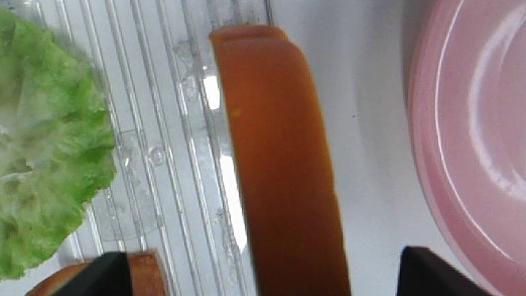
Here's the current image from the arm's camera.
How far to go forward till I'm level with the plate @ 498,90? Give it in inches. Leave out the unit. 4.2
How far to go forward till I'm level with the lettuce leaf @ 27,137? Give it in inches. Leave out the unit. 4.3
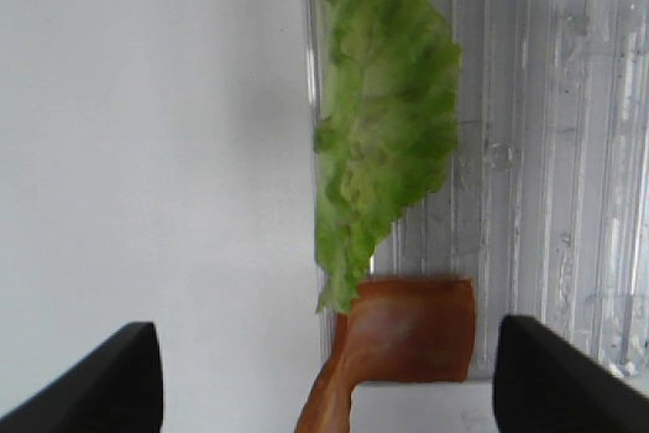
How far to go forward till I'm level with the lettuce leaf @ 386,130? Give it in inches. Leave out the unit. 4.2
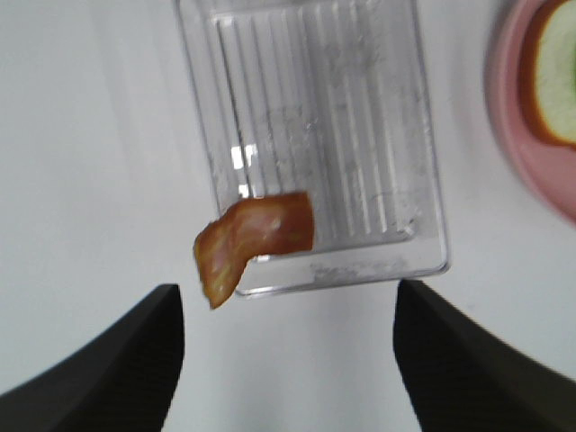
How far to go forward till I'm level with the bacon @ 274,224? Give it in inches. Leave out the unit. 6.9
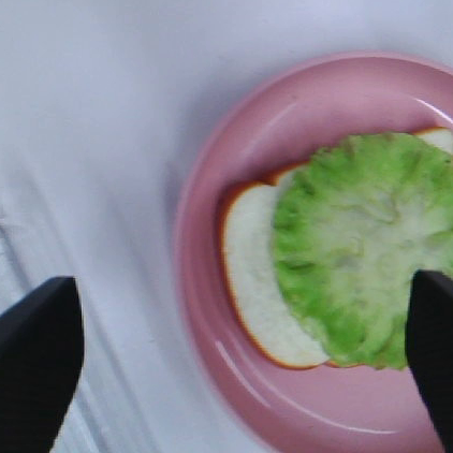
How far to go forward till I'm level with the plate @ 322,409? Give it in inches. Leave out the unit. 4.3
